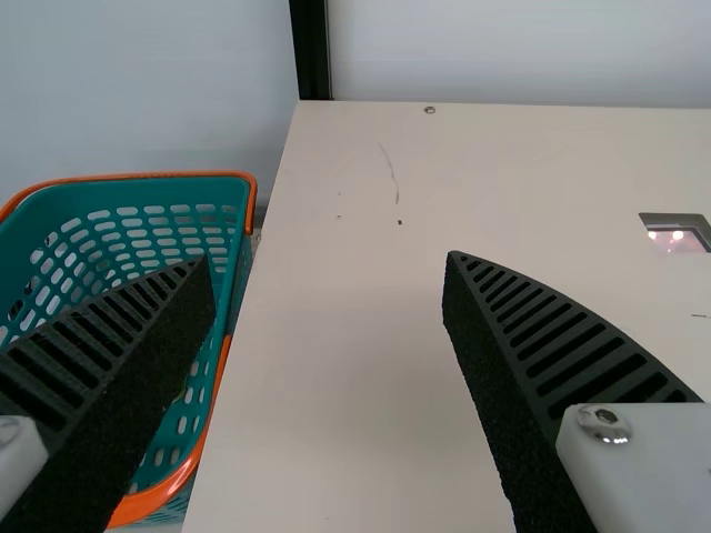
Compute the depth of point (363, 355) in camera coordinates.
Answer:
approx. 0.318 meters
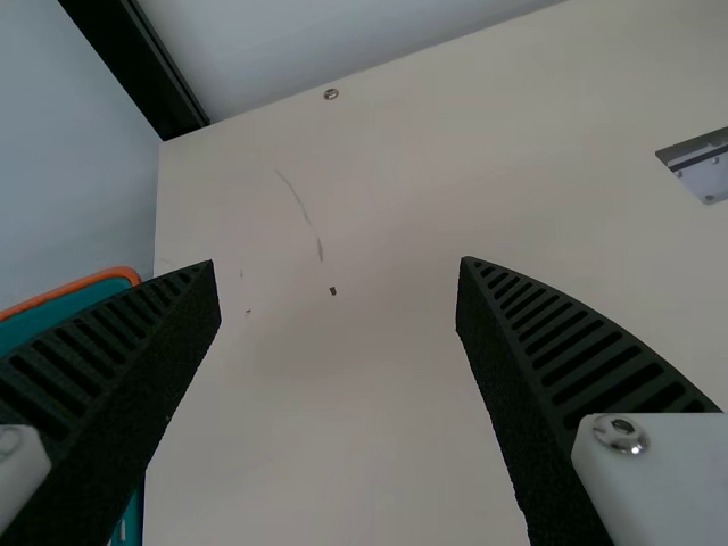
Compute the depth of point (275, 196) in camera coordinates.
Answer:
approx. 0.350 meters
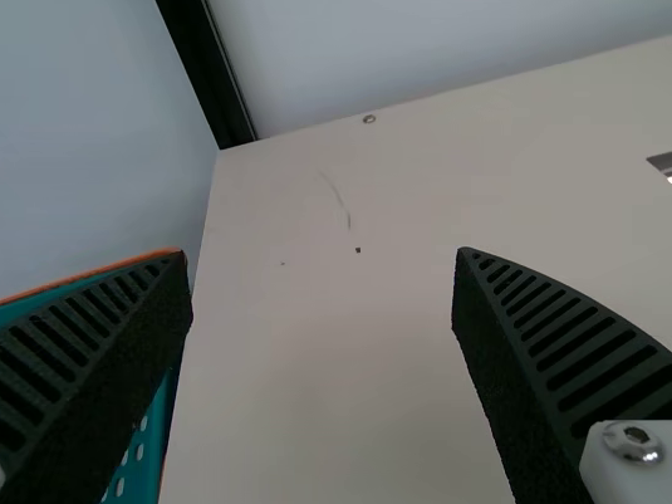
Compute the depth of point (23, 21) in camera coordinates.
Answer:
approx. 0.490 meters
